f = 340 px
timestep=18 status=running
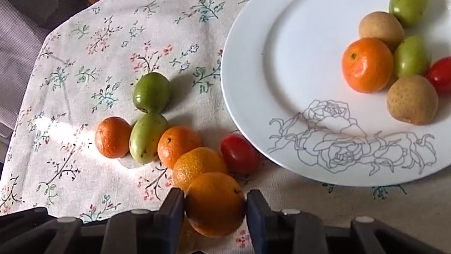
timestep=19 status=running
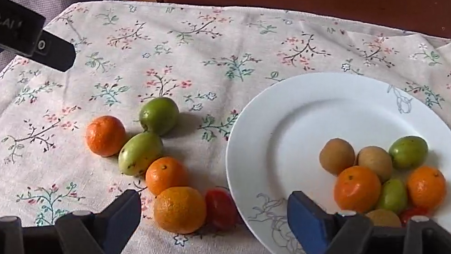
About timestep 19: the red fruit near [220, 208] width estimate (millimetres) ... 19
